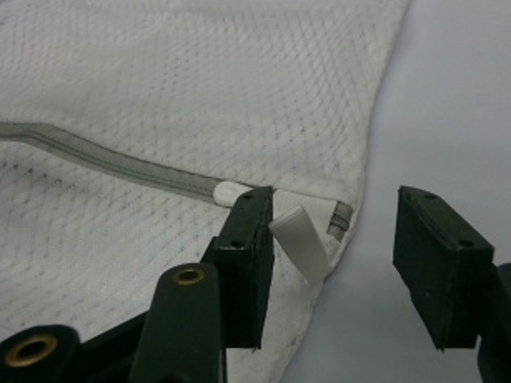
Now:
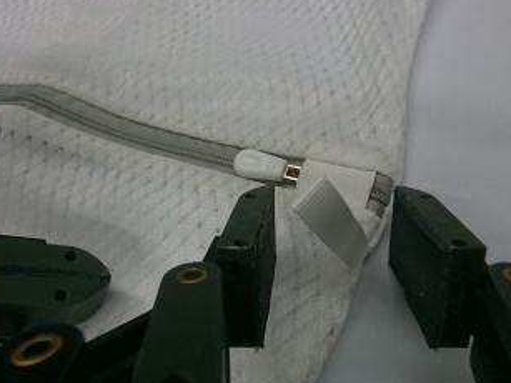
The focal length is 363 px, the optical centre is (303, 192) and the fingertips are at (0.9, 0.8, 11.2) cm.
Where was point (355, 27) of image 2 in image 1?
[324, 72]
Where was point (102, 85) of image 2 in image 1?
[98, 124]
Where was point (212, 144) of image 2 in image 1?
[195, 176]
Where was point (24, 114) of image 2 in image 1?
[27, 149]
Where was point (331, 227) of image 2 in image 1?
[299, 247]
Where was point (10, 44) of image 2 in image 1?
[16, 85]
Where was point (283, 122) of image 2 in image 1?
[259, 156]
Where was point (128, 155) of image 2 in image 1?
[120, 186]
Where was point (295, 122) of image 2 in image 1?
[269, 156]
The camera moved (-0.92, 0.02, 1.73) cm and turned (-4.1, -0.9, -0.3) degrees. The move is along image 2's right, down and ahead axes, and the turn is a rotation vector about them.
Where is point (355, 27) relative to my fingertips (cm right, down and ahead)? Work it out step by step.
Same point in image 1: (324, 72)
Lens distortion: small
With the camera's turn undone = (324, 72) rotated by (4.1, 0.9, 0.3) degrees = (331, 42)
Disparity in x = 331 − 355 = -24 px
Pixels from centre = 331 − 303 = 28 px
Depth = (focal length × move right − pixels from centre × move ahead) / disparity = (363 × (-0.92) − 28 × 1.73) / (-24) = (-333.96 − 48.44) / (-24) = -382.4 / (-24) = 15.9 cm
Right of the camera = (x − centre x) × depth / focal length = (355 − 303) × 15.9 / 363 = 2.3 cm
Down from the camera = (y − centre y) × depth / focal length = (27 − 192) × 15.9 / 363 = -7.2 cm
From the fingertips = (right, down, depth) − fingertips = (2.3, -7.2, 15.9) − (0.9, 0.8, 11.2) = (1.4, -8.0, 4.7) cm
Between the fingers? no
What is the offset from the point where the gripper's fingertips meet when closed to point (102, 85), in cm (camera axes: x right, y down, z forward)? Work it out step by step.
Same point in image 1: (98, 124)
Lens distortion: small, but the parallax is too slight for a reliable depth
Estimated depth ≈ 16.1 cm
Right of the camera = (x − centre x) × depth / focal length = (102 − 303) × 16.1 / 363 = -8.9 cm
Down from the camera = (y − centre y) × depth / focal length = (85 − 192) × 16.1 / 363 = -4.7 cm
From the fingertips = (right, down, depth) − fingertips = (-8.9, -4.7, 16.1) − (0.9, 0.8, 11.2) = (-9.8, -5.5, 4.9) cm
Between the fingers? no
